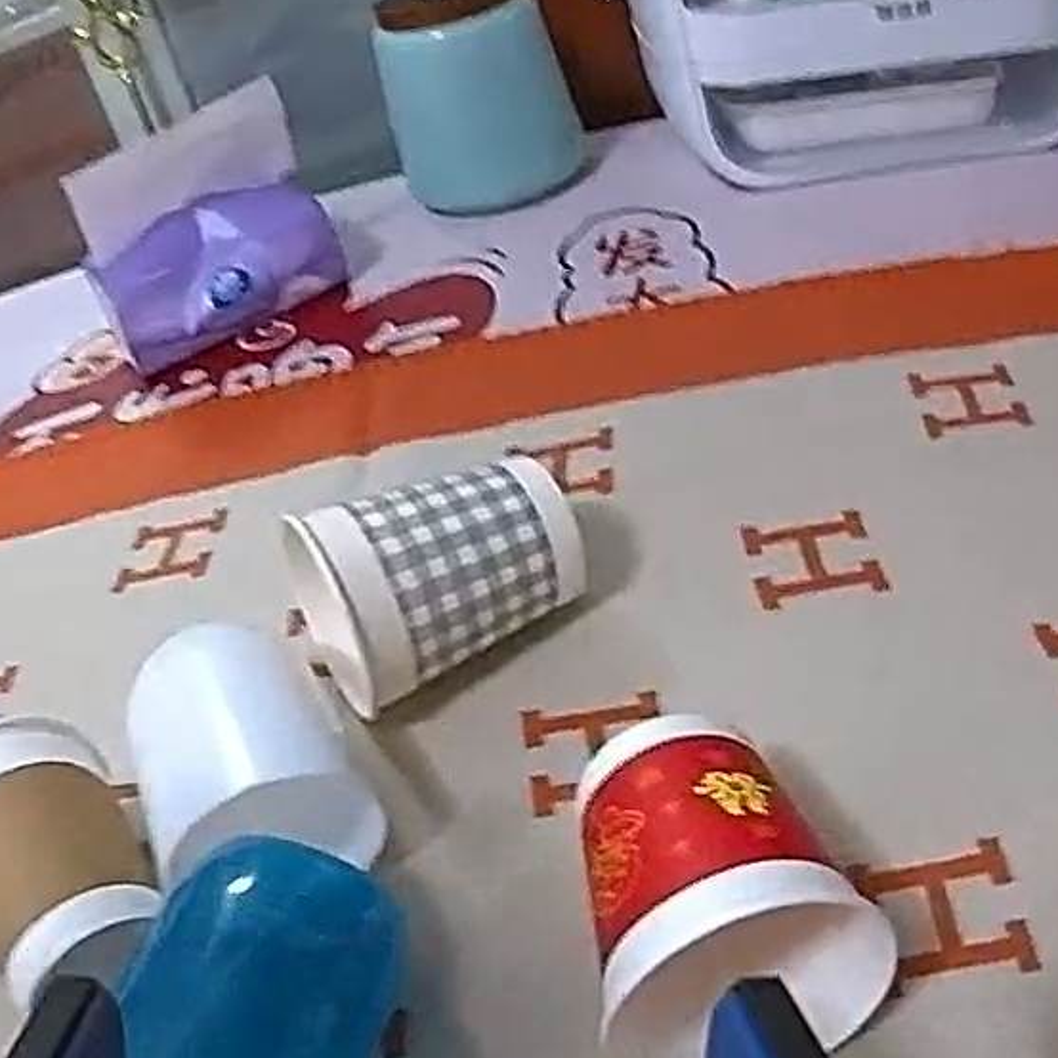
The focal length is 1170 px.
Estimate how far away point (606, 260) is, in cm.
58.8
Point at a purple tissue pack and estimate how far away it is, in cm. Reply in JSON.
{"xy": [224, 260], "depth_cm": 61.6}
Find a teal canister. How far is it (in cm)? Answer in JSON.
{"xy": [468, 71], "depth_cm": 60.0}
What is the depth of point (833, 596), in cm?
38.1
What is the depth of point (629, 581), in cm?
41.6
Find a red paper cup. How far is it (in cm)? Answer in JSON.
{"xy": [713, 881], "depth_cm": 24.8}
